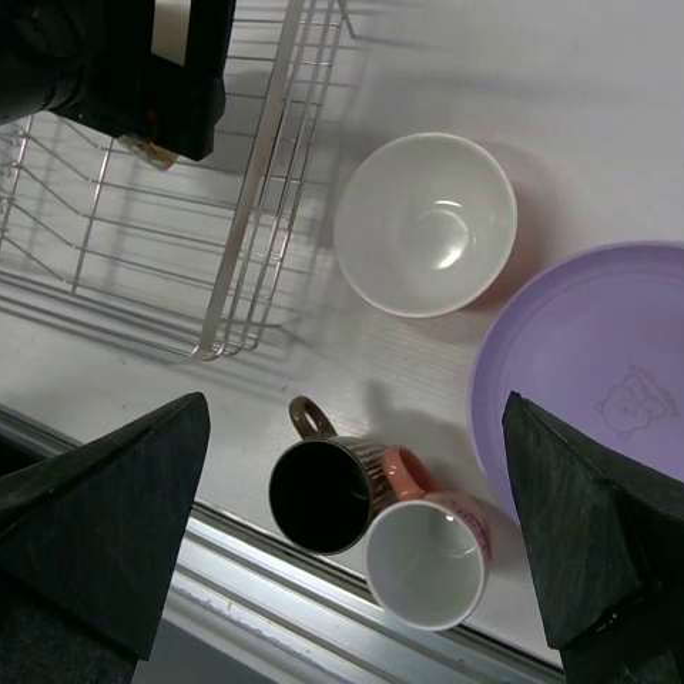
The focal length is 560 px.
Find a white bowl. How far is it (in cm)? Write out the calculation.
Pixel: (426, 213)
Edge pixels: (335, 225), (516, 225)
Size in pixels = 516 − 335 = 181 px
Real size ≈ 11.6 cm
Distance from the camera = focal length × real size ÷ size in pixels = 560 × 11.6 ÷ 181 = 35.9 cm
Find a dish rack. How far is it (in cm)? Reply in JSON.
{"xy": [53, 228], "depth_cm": 53.9}
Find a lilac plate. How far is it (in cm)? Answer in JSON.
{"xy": [664, 349], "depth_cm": 34.2}
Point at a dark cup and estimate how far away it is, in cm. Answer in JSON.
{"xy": [328, 483], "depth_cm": 37.6}
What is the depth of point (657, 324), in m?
0.34
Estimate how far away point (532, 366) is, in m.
0.37
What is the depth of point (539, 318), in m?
0.36
